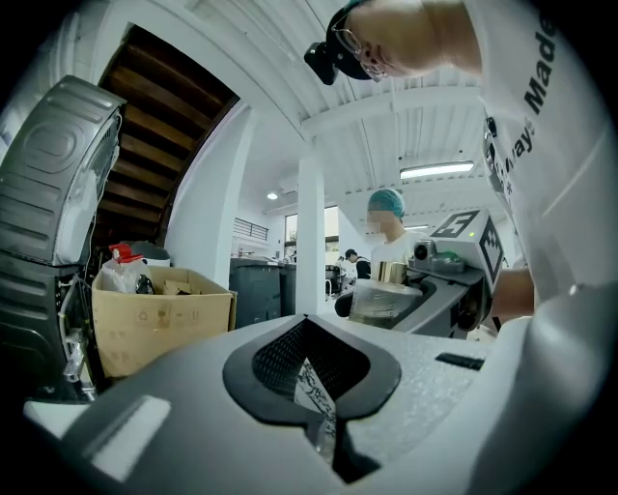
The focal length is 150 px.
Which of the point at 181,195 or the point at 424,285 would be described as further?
the point at 181,195

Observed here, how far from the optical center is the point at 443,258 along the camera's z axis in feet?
0.410

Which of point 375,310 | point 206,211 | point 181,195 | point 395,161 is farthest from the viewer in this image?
point 395,161

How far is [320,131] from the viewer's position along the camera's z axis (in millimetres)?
1365

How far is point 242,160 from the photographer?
0.929 meters

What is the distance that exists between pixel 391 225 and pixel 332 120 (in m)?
1.301

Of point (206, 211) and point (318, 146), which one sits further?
point (318, 146)

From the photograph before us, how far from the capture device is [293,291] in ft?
5.615

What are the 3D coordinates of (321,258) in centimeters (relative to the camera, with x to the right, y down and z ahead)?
(11.6, 11.4, 146.9)

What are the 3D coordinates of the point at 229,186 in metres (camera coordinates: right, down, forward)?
(-0.520, -0.398, 0.836)

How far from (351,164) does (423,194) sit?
2.069m

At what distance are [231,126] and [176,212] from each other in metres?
1.283

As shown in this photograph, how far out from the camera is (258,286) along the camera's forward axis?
112.4cm

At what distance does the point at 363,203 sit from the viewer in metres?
3.302

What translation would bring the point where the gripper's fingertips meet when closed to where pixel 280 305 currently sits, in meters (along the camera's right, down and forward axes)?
(-0.300, 0.525, 1.283)

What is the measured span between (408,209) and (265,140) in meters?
4.091

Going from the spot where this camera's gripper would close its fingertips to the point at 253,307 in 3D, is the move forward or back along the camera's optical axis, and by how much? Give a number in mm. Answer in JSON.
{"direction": "forward", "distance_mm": 944}

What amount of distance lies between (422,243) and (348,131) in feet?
6.621

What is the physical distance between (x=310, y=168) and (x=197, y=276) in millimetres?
1573

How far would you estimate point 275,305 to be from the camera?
1297mm

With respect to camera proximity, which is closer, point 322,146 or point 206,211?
point 206,211

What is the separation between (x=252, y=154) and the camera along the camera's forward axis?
3182 mm

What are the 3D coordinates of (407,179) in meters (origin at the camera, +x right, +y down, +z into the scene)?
(1.888, -1.323, 2.377)

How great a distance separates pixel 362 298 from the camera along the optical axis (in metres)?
0.129

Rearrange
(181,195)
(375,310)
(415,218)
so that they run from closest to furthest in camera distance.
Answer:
(375,310)
(181,195)
(415,218)

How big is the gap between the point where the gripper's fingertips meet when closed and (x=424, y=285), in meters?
0.113

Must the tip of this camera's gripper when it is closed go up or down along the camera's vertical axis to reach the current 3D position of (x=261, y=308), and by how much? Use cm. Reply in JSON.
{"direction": "down", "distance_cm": 45.3}
